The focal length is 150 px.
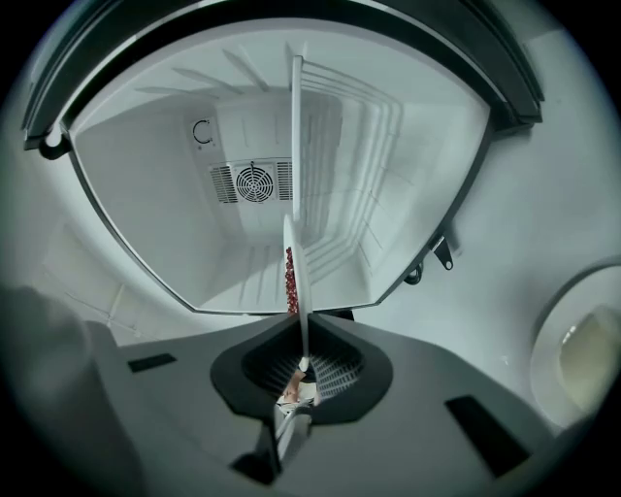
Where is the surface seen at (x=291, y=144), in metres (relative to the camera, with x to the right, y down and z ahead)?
(-0.035, -0.195, 0.252)

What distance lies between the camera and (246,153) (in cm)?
25.2

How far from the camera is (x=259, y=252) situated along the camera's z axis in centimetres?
38.9

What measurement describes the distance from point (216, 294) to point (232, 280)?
50 mm

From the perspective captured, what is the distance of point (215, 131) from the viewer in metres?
0.209

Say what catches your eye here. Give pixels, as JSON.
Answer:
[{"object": "beans", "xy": [289, 281]}, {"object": "plate", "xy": [296, 255]}]

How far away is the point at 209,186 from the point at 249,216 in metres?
0.123

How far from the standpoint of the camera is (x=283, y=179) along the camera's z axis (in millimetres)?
299

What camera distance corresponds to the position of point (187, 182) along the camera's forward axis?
0.784 feet

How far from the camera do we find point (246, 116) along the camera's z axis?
0.664ft

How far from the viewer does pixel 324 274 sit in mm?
352

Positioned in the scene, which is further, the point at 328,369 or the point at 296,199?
the point at 296,199

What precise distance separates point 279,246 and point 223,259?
6.31 inches

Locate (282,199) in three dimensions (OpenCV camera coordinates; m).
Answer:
(-0.064, -0.107, 0.336)

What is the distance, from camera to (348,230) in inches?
16.33

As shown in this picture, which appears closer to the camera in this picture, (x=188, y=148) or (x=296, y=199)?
(x=296, y=199)

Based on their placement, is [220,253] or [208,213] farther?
[220,253]

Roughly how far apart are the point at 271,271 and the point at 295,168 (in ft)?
0.901
